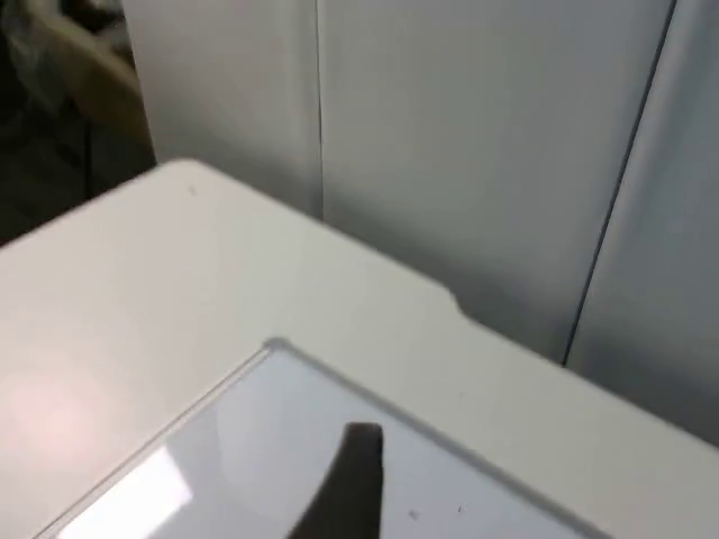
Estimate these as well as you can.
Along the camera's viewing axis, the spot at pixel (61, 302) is 0.791 m out.
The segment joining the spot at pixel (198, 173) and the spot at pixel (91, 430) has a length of 0.465 m.
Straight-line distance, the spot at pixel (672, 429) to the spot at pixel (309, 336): 0.383 m.
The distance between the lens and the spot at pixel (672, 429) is 0.683 m.
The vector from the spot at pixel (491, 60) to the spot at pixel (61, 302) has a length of 0.543 m.
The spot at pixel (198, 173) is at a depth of 1.007 m.
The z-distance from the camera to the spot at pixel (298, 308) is 0.797 m.
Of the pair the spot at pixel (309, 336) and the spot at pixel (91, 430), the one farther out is the spot at pixel (309, 336).
